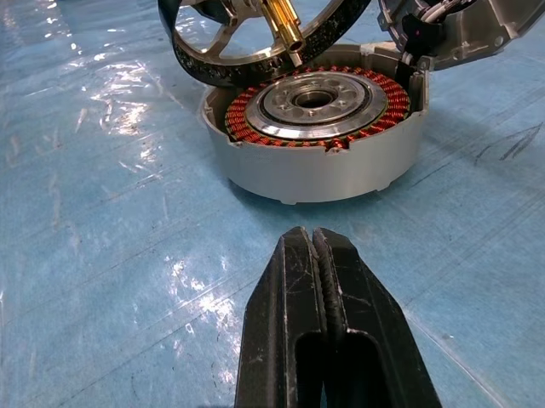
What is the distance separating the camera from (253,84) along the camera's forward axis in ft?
0.521

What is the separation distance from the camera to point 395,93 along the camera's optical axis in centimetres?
13.9

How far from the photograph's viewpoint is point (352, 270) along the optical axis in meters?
0.073

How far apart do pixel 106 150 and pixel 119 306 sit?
0.373ft

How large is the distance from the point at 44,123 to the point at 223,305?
0.705ft

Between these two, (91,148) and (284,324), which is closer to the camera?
(284,324)

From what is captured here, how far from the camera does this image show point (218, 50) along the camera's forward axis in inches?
6.10

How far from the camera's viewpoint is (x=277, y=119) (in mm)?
138

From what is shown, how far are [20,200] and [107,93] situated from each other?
118mm

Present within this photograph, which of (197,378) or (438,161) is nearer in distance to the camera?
(197,378)

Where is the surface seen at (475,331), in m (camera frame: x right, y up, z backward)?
(0.059, -0.036, -0.097)

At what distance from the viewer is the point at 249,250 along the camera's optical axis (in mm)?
132

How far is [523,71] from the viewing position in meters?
0.191

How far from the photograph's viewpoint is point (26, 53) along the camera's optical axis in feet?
1.238

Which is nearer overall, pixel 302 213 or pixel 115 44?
pixel 302 213

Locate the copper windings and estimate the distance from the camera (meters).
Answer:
(238,116), 0.146 meters

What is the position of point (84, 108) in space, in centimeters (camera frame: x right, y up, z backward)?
(-13.9, 7.4, -24.8)

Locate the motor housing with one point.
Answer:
(317, 140)

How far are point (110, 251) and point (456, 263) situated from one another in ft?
0.439
